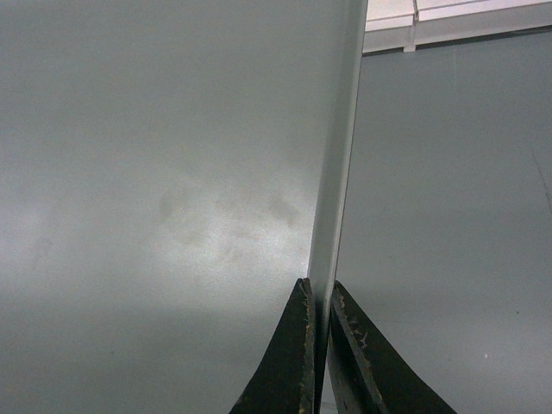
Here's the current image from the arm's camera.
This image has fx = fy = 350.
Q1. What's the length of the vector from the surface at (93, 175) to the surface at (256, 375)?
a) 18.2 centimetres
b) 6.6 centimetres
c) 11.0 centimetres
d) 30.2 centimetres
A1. c) 11.0 centimetres

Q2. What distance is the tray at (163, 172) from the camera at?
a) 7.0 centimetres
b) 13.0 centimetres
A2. b) 13.0 centimetres

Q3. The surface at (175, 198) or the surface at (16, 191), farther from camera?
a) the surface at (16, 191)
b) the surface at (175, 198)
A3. a) the surface at (16, 191)

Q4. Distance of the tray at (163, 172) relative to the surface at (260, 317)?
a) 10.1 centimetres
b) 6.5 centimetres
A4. b) 6.5 centimetres

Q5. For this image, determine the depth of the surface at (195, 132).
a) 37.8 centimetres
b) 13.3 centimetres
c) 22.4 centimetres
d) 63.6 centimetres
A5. b) 13.3 centimetres

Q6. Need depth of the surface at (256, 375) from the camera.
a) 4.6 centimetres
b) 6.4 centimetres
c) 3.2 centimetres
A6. b) 6.4 centimetres

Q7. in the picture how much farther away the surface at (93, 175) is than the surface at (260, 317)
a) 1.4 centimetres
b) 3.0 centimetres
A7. b) 3.0 centimetres

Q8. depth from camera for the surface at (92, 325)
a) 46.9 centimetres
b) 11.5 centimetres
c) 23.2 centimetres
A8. b) 11.5 centimetres

